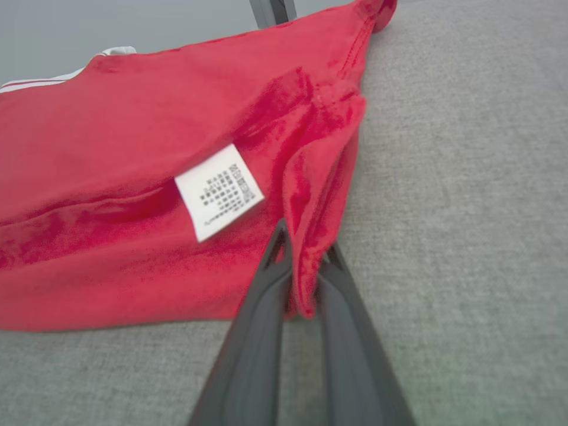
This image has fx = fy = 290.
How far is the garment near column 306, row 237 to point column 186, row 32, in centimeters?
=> approx. 66.3 centimeters
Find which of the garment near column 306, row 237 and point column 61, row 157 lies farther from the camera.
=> point column 61, row 157
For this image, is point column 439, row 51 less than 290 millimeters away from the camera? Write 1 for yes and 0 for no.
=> 1
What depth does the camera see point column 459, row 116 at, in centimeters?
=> approx. 12.8 centimeters
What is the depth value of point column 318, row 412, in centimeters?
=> approx. 7.6 centimeters
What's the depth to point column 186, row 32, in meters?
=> approx. 0.608 meters
